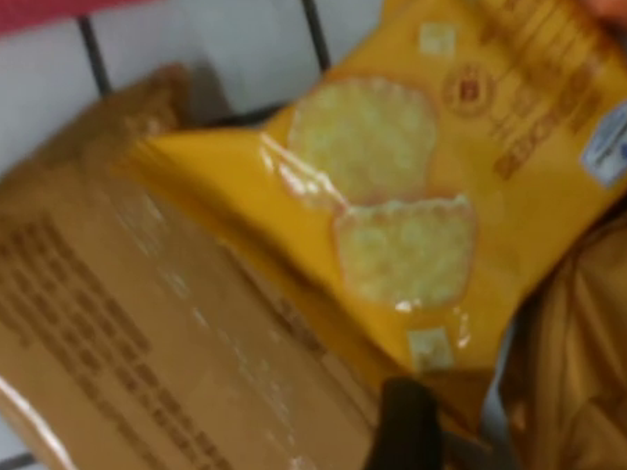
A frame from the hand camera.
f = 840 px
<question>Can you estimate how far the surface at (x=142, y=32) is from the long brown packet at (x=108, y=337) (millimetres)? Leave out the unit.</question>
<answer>55</answer>
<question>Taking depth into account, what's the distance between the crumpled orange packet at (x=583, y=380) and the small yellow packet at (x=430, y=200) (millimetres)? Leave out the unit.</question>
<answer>35</answer>
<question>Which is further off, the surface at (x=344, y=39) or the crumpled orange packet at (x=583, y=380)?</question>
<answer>surface at (x=344, y=39)</answer>
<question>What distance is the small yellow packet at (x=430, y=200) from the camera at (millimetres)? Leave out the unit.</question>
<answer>128</answer>
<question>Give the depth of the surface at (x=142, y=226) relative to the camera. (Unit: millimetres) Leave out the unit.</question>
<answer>141</answer>
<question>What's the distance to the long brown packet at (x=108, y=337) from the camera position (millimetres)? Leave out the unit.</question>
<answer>140</answer>
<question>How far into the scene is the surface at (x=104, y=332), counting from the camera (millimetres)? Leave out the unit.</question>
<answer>140</answer>
